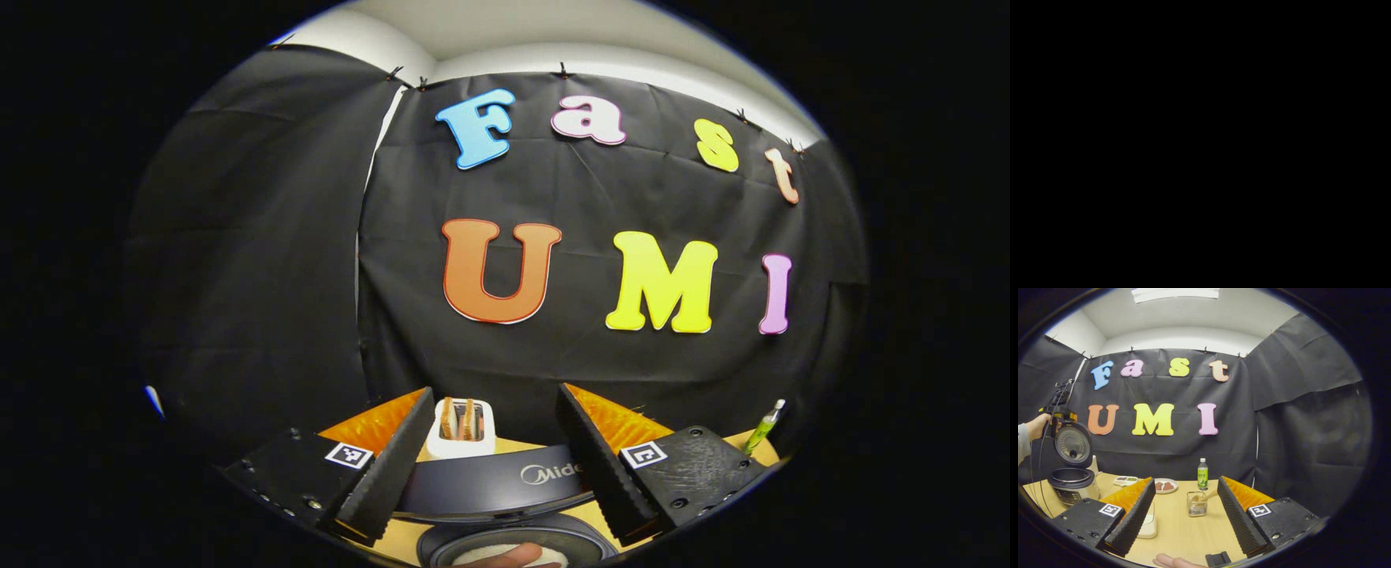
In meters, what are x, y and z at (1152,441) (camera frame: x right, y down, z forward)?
(-0.428, 0.126, 0.959)

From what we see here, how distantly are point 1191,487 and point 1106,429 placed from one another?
2.865 ft

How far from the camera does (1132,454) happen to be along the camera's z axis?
880mm

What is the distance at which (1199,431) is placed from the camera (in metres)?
1.045

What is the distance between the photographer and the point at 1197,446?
1.030 m

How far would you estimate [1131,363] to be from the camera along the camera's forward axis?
3.030 ft

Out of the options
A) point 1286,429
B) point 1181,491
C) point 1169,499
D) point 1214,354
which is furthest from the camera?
point 1214,354

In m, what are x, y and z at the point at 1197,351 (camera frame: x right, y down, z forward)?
(-0.033, -0.957, 1.135)

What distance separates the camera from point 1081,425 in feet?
1.110

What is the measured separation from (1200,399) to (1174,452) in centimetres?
56.8

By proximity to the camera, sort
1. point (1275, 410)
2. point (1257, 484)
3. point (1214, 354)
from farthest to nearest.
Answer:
1. point (1214, 354)
2. point (1257, 484)
3. point (1275, 410)

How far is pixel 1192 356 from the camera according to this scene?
1.113 metres

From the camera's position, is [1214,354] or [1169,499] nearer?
[1169,499]

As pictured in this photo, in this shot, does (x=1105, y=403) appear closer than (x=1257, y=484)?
Yes

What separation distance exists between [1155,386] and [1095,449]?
84.8cm

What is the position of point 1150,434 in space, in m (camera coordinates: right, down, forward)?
(-0.443, 0.056, 0.965)

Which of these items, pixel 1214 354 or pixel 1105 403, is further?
pixel 1214 354

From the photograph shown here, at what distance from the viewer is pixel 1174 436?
1013 millimetres

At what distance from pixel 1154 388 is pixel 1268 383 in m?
1.014

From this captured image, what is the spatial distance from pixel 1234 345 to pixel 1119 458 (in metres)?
2.287

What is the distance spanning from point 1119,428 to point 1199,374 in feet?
3.066

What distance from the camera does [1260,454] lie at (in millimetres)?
1024

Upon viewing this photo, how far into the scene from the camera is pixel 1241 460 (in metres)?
1.049
